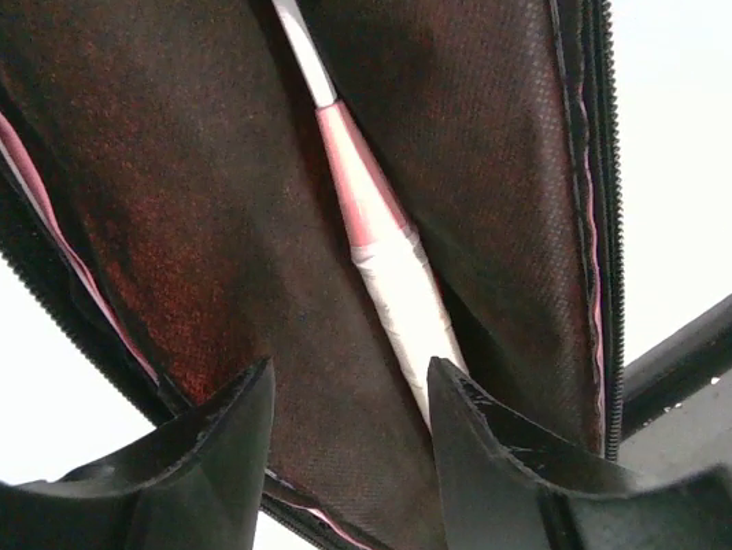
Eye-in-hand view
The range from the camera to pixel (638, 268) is 10.8 in.
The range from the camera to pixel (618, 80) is 9.7 in.
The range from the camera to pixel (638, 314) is 11.2 in.
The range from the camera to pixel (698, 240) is 10.9 in.
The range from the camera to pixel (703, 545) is 1.4 in.
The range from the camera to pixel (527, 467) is 2.9 in.
